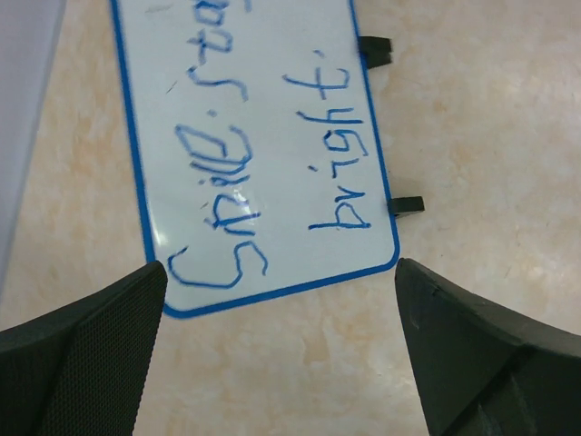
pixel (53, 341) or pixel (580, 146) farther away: pixel (580, 146)
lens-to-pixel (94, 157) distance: 50cm
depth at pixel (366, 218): 34cm
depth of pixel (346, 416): 39cm
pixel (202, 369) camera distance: 45cm
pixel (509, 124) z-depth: 34cm
